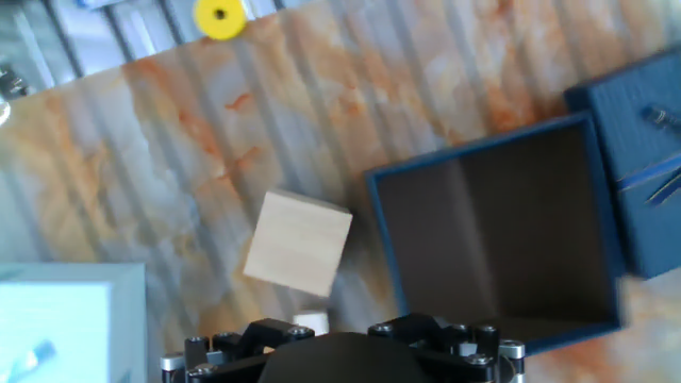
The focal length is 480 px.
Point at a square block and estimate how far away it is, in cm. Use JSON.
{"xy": [303, 223], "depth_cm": 33.0}
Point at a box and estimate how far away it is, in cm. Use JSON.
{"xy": [493, 206], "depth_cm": 38.1}
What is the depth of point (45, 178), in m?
0.367
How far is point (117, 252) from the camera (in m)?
0.375
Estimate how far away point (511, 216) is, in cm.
38.3
